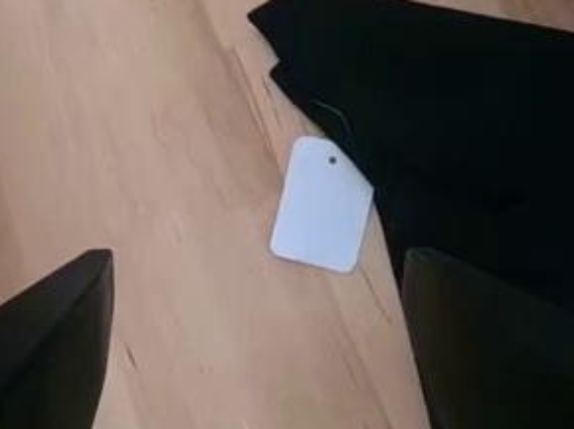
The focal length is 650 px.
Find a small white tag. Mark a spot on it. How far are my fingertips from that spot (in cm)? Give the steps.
Where the fingertips would meet: at (271, 276), depth ≈ 10.9 cm
Small white tag: at (323, 206), depth ≈ 26.3 cm
Forward = object depth − fingertip depth = 26.3 − 10.9 = 15.4 cm
Right of the fingertips ≈ 3.6 cm
Down from the fingertips ≈ -0.2 cm
Straight-line distance = √(forward² + right² + down²) = √(15.4² + 3.6² + (-0.2)²) = 15.8 cm
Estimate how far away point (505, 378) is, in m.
0.078
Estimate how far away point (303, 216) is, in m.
0.265
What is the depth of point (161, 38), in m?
0.311
